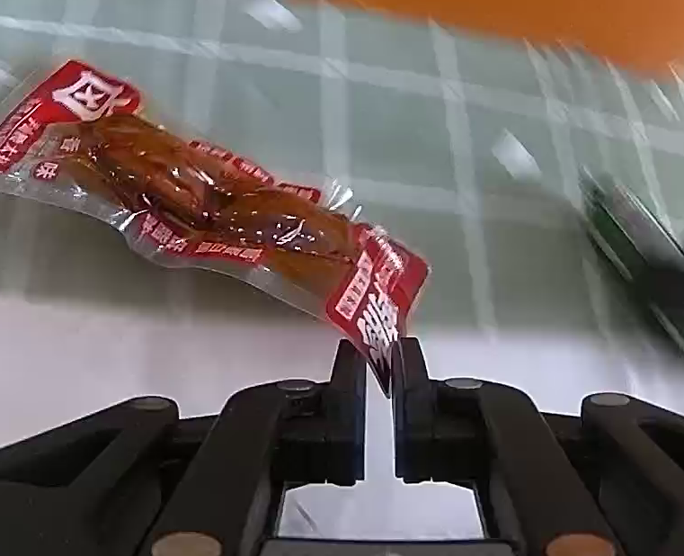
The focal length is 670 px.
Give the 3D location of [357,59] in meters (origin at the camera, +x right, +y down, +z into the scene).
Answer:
(0.005, -0.080, 0.240)

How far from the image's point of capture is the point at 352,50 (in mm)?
241

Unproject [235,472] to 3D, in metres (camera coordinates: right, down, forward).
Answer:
(-0.013, 0.024, 0.080)

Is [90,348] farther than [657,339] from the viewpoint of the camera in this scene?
No

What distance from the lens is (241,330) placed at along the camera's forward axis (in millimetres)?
185

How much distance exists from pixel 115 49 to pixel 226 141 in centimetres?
5.3

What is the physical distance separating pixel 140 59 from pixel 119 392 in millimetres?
112

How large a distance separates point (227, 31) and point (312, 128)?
0.163 ft

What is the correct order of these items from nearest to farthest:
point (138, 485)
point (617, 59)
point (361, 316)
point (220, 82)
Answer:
point (138, 485)
point (361, 316)
point (220, 82)
point (617, 59)

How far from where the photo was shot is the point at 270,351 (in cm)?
18.5

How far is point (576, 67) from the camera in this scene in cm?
28.1

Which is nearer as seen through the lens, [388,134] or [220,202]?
[220,202]

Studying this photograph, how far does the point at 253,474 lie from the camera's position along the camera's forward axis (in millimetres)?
80

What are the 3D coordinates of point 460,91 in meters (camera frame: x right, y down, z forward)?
(0.046, -0.072, 0.250)

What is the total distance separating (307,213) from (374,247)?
0.059 feet

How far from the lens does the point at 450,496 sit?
0.594 ft

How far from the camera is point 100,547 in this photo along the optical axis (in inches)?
2.48

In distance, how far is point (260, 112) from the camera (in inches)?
8.54

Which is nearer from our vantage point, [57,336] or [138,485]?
[138,485]

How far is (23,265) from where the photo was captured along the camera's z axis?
0.17 metres

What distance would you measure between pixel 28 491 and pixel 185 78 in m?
0.17

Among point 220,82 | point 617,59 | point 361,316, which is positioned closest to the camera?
point 361,316

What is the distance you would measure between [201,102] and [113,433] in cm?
14.6
